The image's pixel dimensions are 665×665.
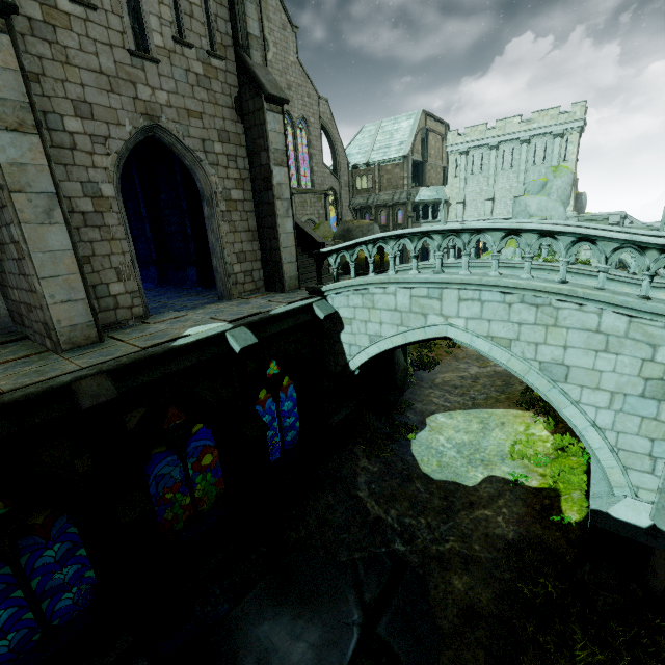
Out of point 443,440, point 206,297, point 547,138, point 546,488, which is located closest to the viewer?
point 546,488

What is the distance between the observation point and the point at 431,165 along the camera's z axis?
48000 mm

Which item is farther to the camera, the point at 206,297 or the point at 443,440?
the point at 443,440

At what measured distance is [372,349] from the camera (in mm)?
10398

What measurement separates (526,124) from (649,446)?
41639mm

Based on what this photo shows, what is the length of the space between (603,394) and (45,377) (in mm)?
10821

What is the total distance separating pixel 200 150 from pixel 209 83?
1.96 metres

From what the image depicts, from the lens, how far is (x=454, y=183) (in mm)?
42656

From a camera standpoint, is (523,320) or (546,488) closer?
(523,320)

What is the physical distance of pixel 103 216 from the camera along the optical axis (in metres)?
8.10

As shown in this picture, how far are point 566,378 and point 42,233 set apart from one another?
37.1ft

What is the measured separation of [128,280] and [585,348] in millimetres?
10999

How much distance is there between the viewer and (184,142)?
9422 millimetres

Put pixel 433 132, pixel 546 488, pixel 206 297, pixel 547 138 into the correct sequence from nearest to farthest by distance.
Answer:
pixel 546 488, pixel 206 297, pixel 547 138, pixel 433 132

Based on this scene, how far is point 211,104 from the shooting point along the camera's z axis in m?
9.91

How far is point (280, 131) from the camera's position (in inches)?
424

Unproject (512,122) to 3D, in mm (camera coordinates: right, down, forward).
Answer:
(20163, -23533, 37188)

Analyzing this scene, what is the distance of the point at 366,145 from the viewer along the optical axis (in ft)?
155

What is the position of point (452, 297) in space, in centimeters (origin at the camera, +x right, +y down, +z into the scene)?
(305, -88, 845)

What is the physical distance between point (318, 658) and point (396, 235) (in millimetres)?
9961

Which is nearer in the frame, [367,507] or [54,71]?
[54,71]

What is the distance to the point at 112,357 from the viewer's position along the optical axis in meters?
6.46

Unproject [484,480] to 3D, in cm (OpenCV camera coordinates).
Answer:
(499, 485, 1089)
